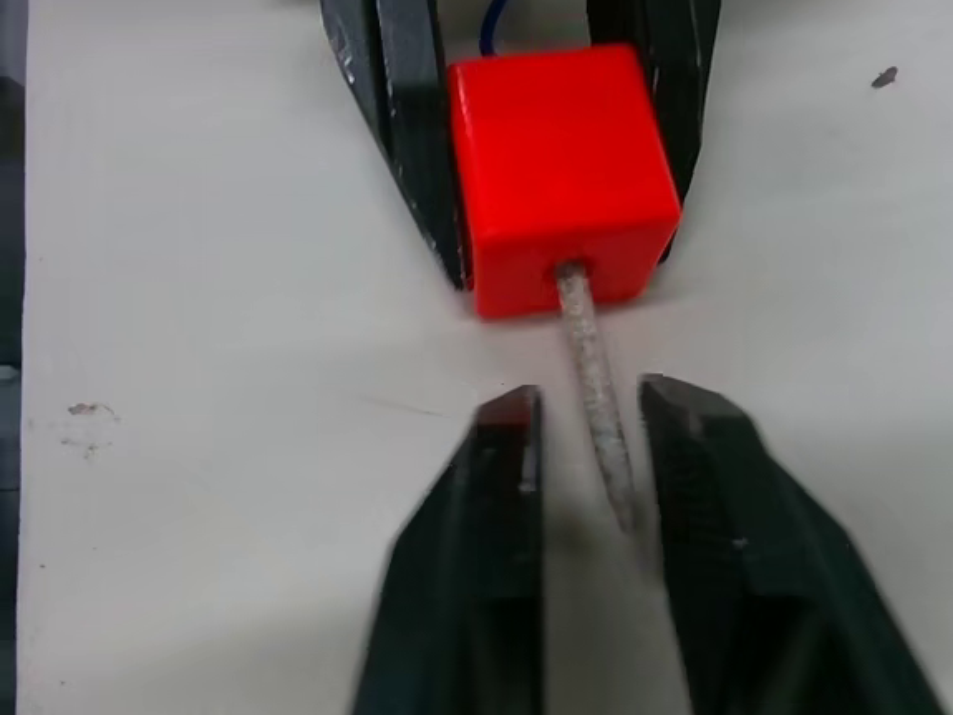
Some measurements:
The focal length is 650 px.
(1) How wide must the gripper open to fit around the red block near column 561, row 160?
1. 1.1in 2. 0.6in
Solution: 1. 1.1in
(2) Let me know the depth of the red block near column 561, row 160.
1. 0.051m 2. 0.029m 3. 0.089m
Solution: 3. 0.089m
